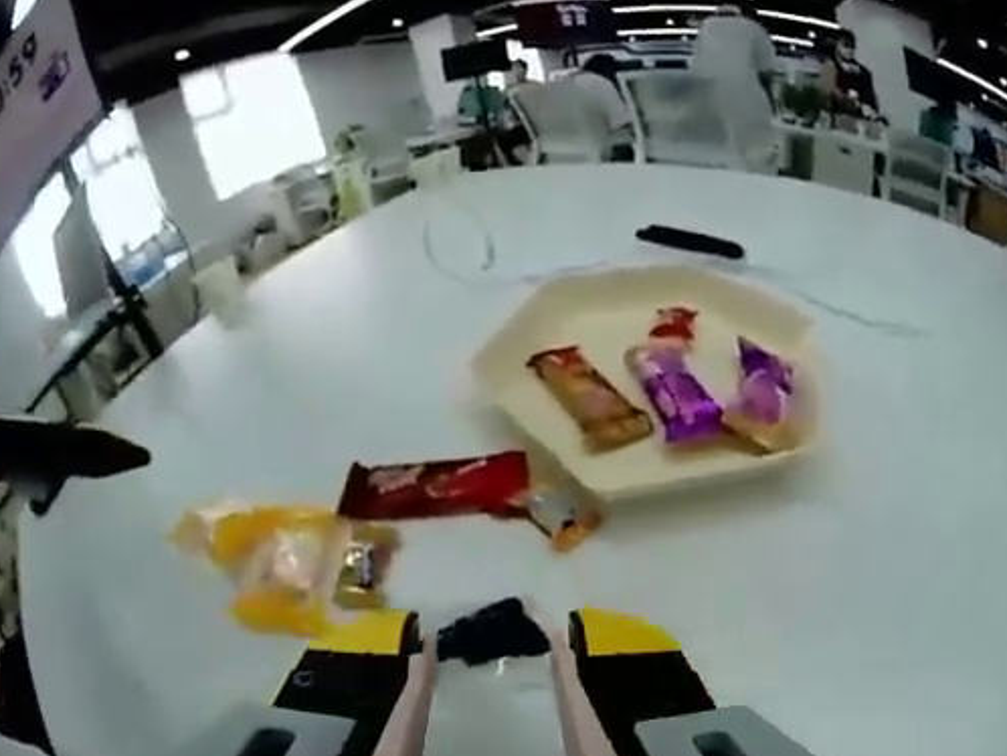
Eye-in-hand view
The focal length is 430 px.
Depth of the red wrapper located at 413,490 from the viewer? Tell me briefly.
That's 20.6cm.
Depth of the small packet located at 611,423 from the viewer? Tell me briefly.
That's 20.9cm.
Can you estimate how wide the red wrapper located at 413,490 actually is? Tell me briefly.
That'd be about 2.8cm.
